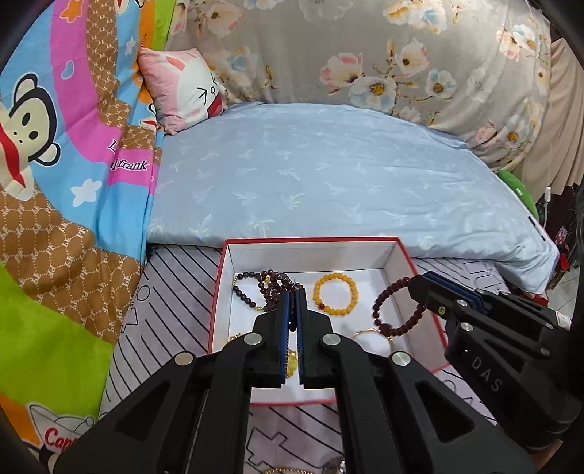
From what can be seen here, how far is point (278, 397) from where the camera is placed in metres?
0.186

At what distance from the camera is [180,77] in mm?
539

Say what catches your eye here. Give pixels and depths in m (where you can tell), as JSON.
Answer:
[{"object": "pink pillow", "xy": [182, 90], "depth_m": 0.565}, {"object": "folded light blue quilt", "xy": [327, 175], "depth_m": 0.448}, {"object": "dark purple bead strand", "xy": [276, 282]}, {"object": "red-edged white box", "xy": [310, 251], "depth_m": 0.282}, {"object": "black bead bracelet", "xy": [242, 291]}, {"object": "orange-yellow bracelet", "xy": [335, 294]}]

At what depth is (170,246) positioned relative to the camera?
326 millimetres

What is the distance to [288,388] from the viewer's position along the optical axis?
0.195 meters

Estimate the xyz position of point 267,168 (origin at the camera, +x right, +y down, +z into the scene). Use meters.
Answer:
(-0.051, -0.142, 0.450)

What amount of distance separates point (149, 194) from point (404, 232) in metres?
0.448

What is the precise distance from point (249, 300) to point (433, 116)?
1153 millimetres

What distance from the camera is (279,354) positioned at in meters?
0.069

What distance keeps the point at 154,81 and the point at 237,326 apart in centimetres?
76.4

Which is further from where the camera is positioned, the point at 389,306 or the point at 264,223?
the point at 264,223

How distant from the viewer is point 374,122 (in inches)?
31.61

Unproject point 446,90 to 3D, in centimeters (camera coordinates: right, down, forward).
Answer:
(72.4, -68.5, 69.6)

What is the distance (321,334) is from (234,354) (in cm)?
3.4

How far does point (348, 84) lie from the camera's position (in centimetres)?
79.2

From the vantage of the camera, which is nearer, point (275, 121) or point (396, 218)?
point (396, 218)

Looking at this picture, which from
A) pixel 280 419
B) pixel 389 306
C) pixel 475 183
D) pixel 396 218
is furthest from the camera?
pixel 475 183

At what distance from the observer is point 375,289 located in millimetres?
294
